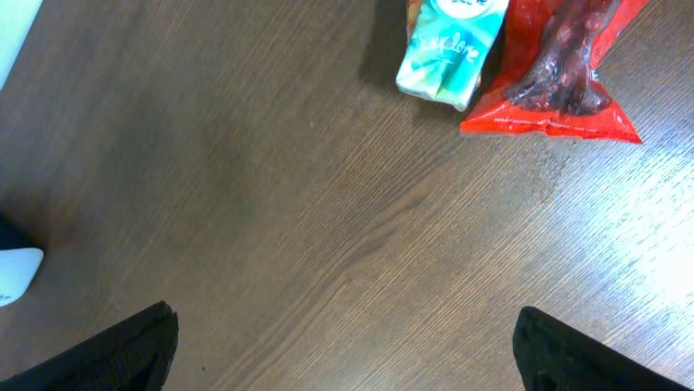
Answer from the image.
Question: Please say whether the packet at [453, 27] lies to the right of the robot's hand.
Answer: yes

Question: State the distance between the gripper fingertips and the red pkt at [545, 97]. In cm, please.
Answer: Something like 20.4 cm.

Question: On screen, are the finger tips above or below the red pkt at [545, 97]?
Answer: The finger tips appear below the red pkt at [545, 97] in the picture.

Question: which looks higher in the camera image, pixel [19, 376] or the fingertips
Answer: The fingertips are higher in the camera image.

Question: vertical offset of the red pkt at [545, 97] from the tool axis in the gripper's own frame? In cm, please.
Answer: Go 3.5 cm up.

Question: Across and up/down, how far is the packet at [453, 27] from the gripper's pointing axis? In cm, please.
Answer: Move the gripper 7.2 cm right and 7.5 cm up.

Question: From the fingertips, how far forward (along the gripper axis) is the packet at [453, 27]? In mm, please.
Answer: About 186 mm along the axis.

